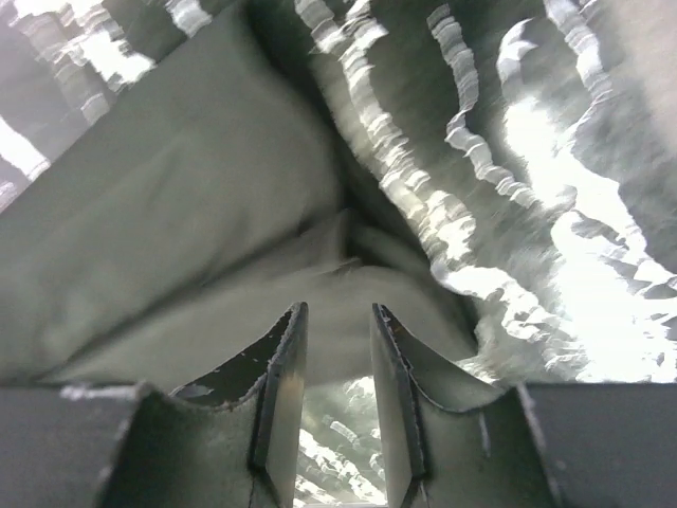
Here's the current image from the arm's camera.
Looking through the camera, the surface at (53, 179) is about 222 millimeters away.
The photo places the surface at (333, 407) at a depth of 306 millimeters.
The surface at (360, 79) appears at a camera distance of 153 millimeters.
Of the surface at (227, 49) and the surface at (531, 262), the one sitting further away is the surface at (531, 262).
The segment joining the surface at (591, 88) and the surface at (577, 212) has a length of 50 millimeters.
